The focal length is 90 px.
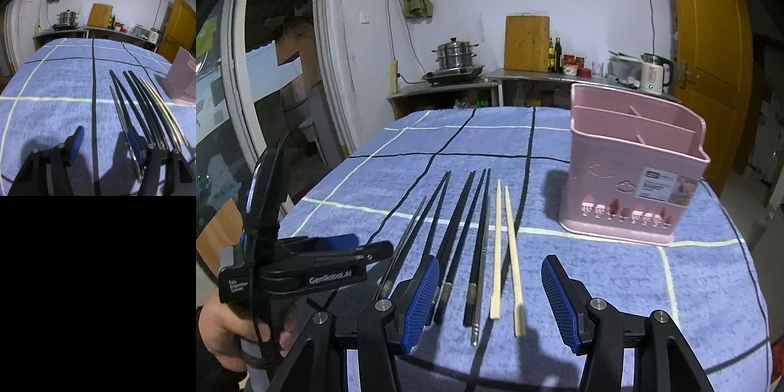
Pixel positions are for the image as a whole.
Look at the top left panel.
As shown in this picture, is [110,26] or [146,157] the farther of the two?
[110,26]

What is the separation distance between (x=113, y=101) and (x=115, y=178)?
0.406 feet

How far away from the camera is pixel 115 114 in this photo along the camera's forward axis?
0.15 metres

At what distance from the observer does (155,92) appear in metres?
0.20

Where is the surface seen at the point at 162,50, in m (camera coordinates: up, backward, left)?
(0.823, -1.109, -1.034)

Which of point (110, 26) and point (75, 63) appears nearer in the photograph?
point (75, 63)

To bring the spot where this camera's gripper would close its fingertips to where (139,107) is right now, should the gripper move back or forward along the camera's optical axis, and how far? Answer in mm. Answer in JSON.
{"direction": "forward", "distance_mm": 36}

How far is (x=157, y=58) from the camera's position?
0.42m

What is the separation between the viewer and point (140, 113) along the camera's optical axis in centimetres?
15.5

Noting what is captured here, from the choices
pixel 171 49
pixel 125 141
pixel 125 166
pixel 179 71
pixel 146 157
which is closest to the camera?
pixel 146 157

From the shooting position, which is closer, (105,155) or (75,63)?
(105,155)

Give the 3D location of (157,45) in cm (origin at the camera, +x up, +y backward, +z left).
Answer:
(79.2, -99.5, -84.0)

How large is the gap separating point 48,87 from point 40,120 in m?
0.07

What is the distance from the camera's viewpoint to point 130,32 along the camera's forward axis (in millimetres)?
1185

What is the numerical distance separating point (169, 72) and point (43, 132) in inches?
13.28

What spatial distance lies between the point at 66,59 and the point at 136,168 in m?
0.30

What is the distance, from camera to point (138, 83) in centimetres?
21.4

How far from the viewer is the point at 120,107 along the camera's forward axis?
0.519 ft

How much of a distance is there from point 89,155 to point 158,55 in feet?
2.18

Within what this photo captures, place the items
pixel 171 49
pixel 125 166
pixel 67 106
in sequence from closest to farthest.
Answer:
pixel 125 166, pixel 67 106, pixel 171 49

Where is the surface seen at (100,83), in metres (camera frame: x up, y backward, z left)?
(0.030, -0.192, -0.005)

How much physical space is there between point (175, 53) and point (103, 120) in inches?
75.52

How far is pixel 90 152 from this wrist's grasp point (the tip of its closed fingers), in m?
0.04

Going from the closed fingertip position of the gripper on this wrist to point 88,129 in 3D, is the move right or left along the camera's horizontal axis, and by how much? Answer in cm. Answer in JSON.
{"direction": "left", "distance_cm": 2.4}

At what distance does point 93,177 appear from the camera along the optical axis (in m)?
0.08

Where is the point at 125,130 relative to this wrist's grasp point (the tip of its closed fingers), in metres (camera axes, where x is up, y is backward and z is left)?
(-0.007, -0.001, -0.032)

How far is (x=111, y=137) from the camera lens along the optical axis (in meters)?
0.12
